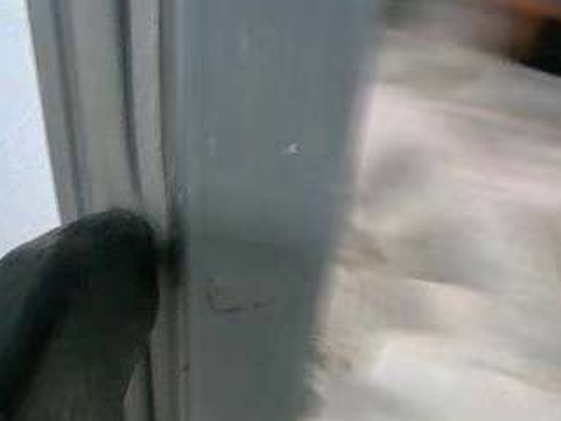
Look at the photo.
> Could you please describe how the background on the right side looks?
Blurry, in pale beige and whitish tones
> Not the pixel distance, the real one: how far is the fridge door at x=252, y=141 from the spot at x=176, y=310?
About 0.029 meters
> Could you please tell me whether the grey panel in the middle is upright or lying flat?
Upright
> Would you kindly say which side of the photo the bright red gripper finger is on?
It's on the left, but it's dark, not bright red
